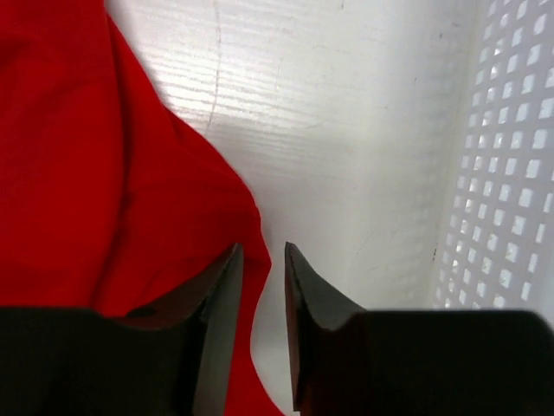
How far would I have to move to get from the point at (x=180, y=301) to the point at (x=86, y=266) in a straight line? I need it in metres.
0.106

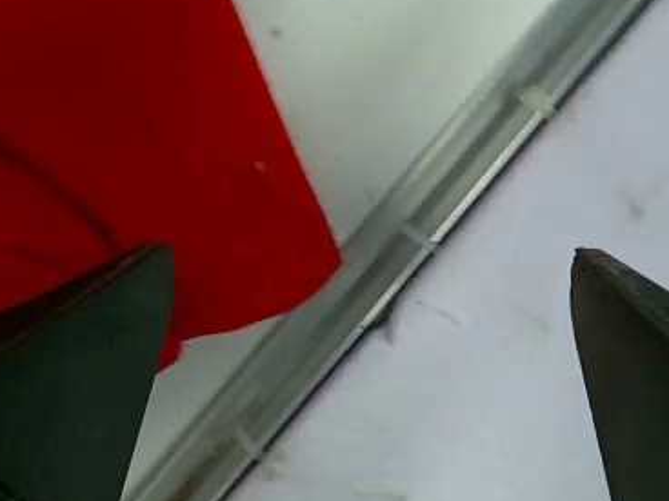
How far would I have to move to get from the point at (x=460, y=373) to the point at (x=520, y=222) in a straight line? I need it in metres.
0.068

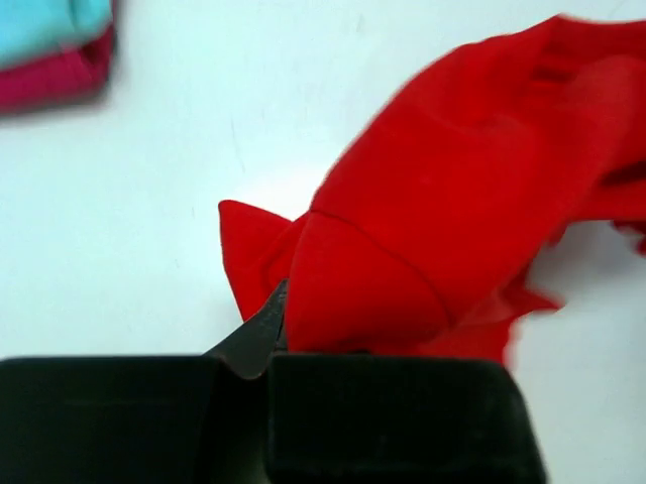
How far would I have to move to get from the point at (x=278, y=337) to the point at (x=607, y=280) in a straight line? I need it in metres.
0.391

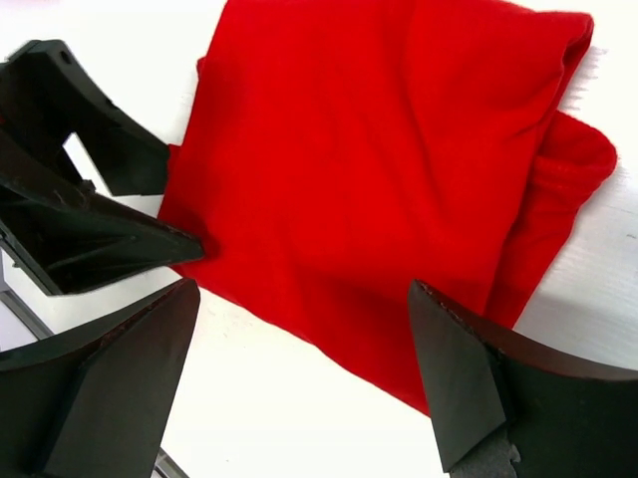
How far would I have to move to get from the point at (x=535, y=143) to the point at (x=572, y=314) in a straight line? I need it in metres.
0.085

